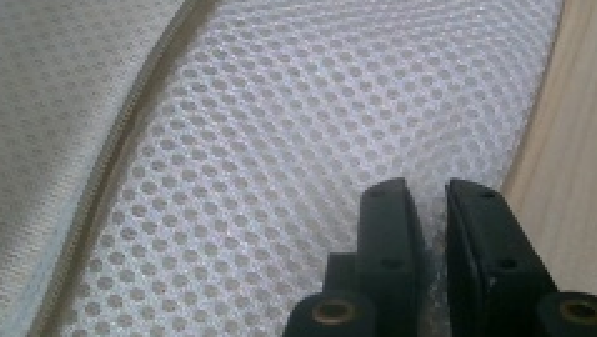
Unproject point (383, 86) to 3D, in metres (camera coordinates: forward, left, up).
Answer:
(0.127, -0.020, 0.019)

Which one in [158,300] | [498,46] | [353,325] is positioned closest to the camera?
[353,325]

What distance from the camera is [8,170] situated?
140mm

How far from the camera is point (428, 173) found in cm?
11.5

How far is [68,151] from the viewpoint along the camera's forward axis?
0.406 ft

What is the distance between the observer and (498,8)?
0.143 m

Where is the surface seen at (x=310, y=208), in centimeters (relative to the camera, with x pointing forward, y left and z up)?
(11.2, -0.3, -0.8)

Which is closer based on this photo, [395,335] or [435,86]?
[395,335]

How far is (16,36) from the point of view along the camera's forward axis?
159 mm

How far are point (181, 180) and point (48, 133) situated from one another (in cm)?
5.0

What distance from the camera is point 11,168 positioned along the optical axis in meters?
0.140

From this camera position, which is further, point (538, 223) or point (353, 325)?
point (538, 223)

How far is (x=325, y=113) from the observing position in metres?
0.123

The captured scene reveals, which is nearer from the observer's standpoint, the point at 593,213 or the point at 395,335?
the point at 395,335

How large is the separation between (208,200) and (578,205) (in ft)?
0.294

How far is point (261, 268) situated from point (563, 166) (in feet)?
0.274

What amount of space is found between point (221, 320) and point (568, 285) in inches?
3.13

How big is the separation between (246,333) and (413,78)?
70mm

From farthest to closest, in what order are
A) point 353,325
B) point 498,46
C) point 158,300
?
point 498,46 > point 158,300 > point 353,325

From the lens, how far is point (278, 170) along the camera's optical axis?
0.115 metres

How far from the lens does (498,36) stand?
0.447 ft

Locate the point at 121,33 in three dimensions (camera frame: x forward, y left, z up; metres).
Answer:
(0.145, 0.044, 0.034)

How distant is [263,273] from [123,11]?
88 millimetres
